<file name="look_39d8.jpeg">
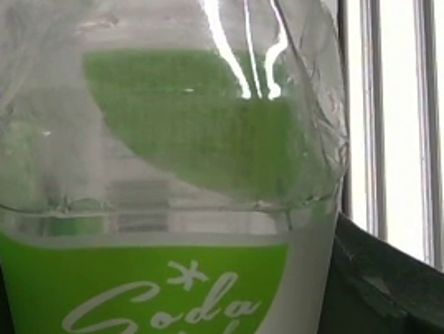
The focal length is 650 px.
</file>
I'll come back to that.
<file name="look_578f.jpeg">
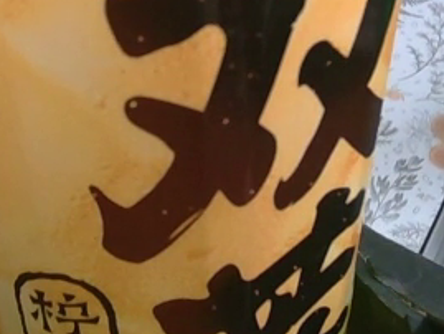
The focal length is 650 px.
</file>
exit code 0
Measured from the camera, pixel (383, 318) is 80 mm away.
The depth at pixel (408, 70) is 717 mm.
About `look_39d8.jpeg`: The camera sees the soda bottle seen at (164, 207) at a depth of 84 mm.
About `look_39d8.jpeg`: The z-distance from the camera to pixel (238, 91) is 81 mm.
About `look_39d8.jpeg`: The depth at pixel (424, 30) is 374 mm.
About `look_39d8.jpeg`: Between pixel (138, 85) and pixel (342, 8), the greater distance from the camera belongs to pixel (342, 8).
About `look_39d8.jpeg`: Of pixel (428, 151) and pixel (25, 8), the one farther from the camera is pixel (428, 151).
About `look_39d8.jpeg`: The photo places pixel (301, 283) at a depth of 95 mm.
